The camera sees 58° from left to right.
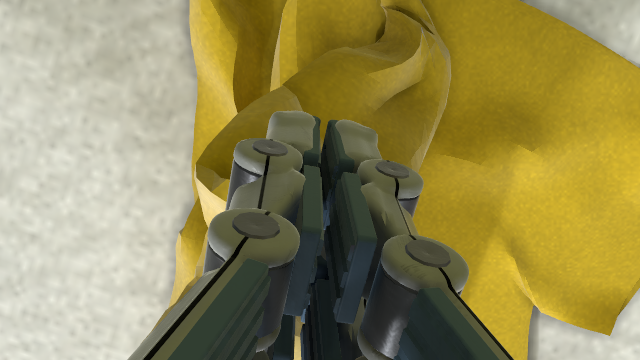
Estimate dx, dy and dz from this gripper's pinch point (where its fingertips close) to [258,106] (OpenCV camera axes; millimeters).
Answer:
(-22, -41, 82)

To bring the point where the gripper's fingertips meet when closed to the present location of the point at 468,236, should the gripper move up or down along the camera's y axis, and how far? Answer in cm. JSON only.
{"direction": "down", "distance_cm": 2.5}

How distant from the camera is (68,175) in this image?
36.5cm

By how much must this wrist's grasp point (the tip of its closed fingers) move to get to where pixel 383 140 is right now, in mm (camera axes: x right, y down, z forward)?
(33, -31, 128)

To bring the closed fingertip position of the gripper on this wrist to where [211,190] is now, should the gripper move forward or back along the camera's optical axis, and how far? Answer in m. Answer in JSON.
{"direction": "forward", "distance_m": 0.041}

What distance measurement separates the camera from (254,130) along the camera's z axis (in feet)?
0.706

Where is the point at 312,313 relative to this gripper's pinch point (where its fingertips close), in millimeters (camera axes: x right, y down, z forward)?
(1, 18, -19)

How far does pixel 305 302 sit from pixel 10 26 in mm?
329

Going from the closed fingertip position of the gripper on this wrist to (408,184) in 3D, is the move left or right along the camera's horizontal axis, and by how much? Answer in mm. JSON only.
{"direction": "right", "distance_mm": 22}

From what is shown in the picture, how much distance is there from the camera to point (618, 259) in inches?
14.76

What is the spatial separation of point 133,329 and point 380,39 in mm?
244

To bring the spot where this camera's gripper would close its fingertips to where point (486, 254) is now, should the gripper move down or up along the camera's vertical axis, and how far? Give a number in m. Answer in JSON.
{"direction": "down", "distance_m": 0.036}

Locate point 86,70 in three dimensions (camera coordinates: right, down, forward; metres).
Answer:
(-0.143, -0.067, 0.354)

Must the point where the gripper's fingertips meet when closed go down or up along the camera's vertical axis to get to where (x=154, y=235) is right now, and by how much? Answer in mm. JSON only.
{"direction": "down", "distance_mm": 24}

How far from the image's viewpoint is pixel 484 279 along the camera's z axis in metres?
0.377

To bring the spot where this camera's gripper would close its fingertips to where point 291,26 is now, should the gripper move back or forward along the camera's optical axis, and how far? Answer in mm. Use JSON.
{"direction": "forward", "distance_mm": 175}

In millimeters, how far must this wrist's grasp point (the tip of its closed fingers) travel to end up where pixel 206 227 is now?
204

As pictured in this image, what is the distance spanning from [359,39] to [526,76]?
0.107 m

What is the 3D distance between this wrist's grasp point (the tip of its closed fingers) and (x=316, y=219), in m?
0.047

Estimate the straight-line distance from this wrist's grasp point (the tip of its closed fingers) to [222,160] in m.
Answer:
0.069
